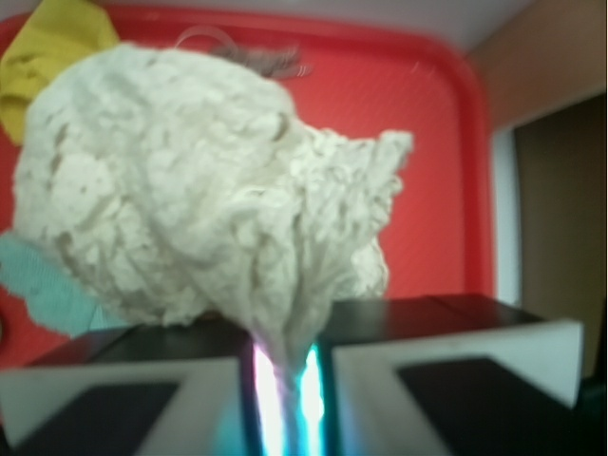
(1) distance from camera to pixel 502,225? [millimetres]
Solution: 247 millimetres
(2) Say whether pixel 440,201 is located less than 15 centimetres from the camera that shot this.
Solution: No
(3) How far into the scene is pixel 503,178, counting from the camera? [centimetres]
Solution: 24.7 centimetres
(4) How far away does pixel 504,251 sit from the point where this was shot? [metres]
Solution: 0.246 metres
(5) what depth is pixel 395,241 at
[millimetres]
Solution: 234 millimetres
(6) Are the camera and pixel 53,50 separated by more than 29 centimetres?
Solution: No
